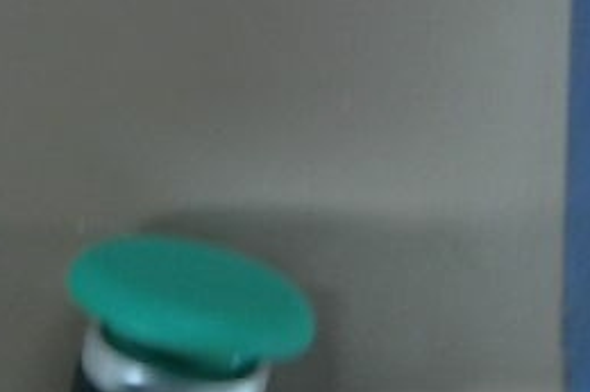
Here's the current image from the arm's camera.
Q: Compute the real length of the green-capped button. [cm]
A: It measures roughly 4.4 cm.
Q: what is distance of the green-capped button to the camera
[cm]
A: 17.7 cm from the camera.
